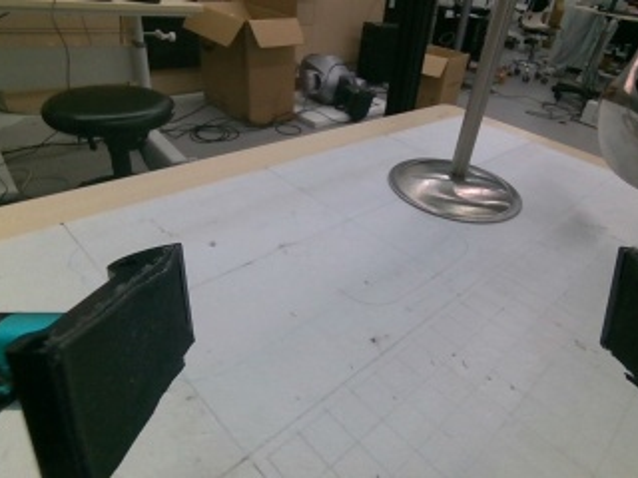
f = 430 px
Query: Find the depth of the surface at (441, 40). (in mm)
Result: That's 3447 millimetres.
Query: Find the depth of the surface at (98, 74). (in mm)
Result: That's 1820 millimetres.
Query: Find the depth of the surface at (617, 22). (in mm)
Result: That's 3305 millimetres.
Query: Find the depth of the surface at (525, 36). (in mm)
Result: That's 3950 millimetres.
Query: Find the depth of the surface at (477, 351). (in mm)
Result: That's 279 millimetres.
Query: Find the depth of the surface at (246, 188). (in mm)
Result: That's 439 millimetres.
